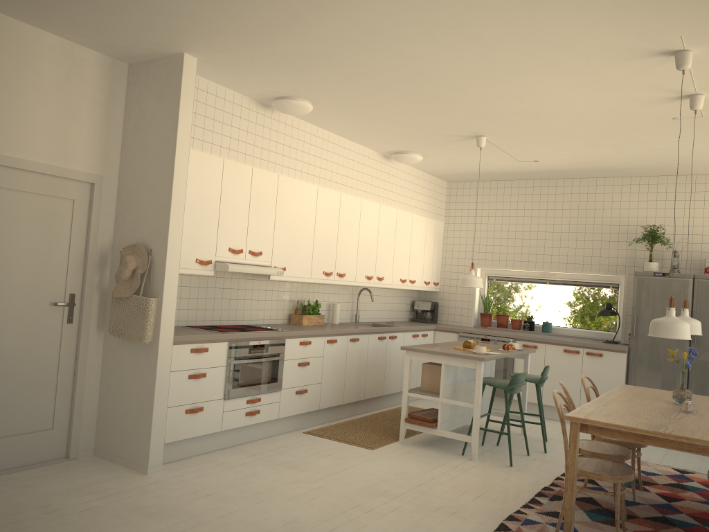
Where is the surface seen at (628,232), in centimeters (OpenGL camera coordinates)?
(322, 34, -723)

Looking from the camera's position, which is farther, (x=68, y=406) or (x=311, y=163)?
(x=311, y=163)

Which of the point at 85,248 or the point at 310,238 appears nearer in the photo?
the point at 85,248

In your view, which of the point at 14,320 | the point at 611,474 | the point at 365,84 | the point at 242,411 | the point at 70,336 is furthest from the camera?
the point at 242,411

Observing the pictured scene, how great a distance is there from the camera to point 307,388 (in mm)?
5682

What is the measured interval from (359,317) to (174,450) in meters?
3.16

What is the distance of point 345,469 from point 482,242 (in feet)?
14.4

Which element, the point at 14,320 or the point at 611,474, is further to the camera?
the point at 14,320

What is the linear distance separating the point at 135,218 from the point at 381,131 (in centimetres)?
264

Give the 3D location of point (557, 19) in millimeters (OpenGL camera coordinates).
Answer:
(1098, 1305, -3316)

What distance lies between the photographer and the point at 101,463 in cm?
431

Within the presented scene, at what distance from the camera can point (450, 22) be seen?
345 cm

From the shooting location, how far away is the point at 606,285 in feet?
24.6

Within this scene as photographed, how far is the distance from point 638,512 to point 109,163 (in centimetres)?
442

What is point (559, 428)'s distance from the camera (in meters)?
6.64

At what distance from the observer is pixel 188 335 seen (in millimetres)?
4427

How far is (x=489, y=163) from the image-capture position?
280 inches

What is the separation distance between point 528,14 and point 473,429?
3277 millimetres

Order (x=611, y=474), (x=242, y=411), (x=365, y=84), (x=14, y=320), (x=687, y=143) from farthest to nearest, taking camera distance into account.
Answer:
(x=687, y=143), (x=242, y=411), (x=365, y=84), (x=14, y=320), (x=611, y=474)

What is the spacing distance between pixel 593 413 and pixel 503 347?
2354mm

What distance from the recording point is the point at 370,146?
672cm

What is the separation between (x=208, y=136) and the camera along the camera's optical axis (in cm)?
484

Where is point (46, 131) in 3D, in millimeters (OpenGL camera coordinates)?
(-2048, 866, -4086)
